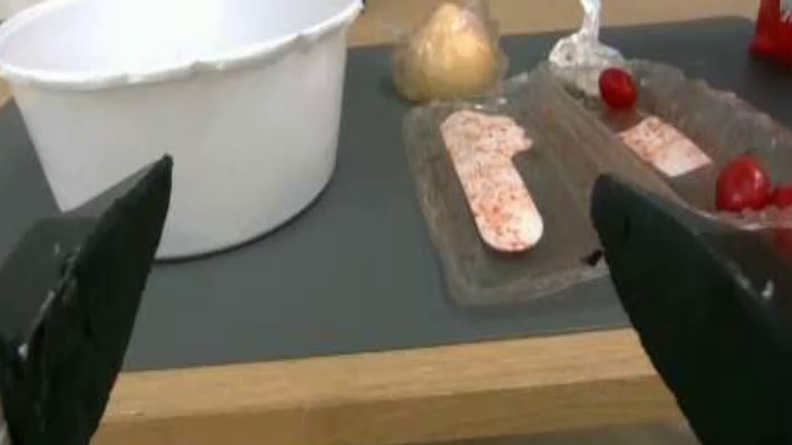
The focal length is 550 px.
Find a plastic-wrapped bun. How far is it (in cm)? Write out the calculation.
Position in the image: (452, 58)
Edges: (393, 72), (497, 37)
Size in pixels = √((497 - 393)² + (72 - 37)²) = 110 px
Physical size ≈ 8.9 cm
Depth = focal length × physical size / size in pixels = 550 × 8.9 / 110 = 44.5 cm
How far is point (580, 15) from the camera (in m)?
0.65
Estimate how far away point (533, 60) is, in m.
0.54
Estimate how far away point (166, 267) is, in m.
0.31
